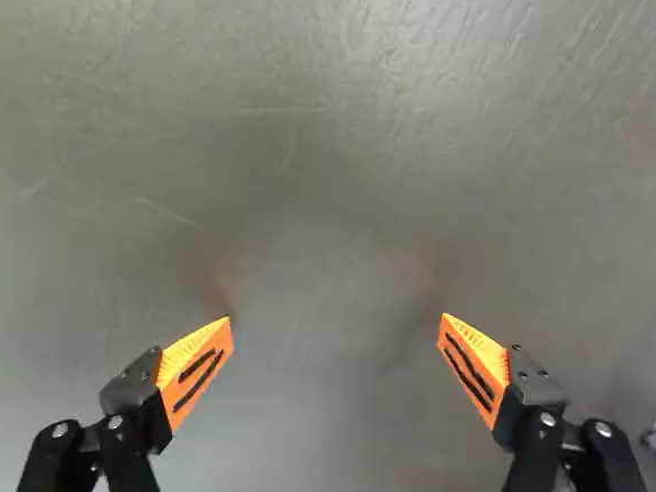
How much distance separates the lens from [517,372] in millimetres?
113

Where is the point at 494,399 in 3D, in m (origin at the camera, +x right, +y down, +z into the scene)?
(0.075, 0.069, 0.116)

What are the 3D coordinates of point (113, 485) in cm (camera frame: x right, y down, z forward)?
(-6.7, 7.5, 8.0)

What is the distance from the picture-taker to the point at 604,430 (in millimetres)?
93

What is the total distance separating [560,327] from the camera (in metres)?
0.18

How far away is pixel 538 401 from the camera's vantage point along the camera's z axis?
0.10 m

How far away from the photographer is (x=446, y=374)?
18.2 centimetres

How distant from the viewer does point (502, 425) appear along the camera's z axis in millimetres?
110

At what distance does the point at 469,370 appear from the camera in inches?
5.45

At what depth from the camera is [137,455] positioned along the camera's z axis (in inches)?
3.40

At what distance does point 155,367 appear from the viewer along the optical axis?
0.392 feet

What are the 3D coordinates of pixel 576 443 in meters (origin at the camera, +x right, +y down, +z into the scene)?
(0.092, 0.073, 0.092)

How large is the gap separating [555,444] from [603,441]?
0.057 feet
